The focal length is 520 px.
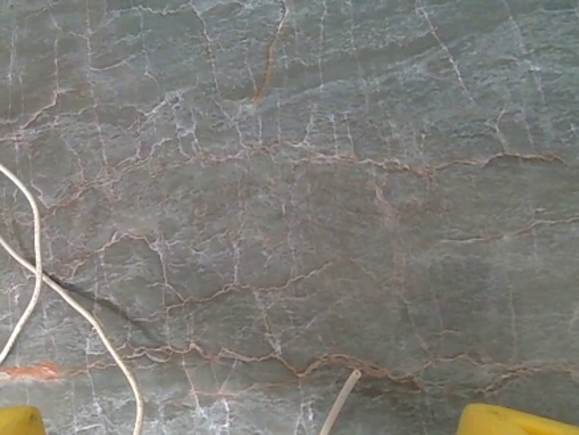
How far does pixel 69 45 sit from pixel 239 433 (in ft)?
0.469

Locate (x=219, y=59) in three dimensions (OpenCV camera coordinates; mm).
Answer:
(-22, -49, 162)

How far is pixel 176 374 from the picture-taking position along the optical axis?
0.149m

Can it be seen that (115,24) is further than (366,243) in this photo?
Yes

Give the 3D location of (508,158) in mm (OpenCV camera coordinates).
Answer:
(54, -15, 134)

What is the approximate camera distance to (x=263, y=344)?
144mm

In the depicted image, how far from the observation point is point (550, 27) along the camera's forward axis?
136 millimetres

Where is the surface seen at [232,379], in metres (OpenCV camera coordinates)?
(-0.016, 0.046, 0.144)

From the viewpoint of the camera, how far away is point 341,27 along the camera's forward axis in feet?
0.499

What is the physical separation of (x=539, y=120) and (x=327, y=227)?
59 millimetres

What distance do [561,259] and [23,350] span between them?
16.2 cm

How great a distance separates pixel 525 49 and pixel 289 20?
0.214ft

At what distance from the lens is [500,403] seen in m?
0.125

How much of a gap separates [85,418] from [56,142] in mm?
93

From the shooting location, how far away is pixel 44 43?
18.4 centimetres

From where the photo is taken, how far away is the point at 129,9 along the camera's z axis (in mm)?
175

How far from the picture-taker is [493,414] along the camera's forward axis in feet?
0.282

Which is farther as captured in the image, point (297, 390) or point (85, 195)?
point (85, 195)

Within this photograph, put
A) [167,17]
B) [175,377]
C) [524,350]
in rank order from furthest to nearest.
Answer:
1. [167,17]
2. [175,377]
3. [524,350]

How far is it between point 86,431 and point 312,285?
85 mm

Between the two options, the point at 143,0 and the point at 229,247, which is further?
the point at 143,0

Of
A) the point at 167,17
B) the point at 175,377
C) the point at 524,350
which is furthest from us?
the point at 167,17

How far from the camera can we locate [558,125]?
0.132 metres
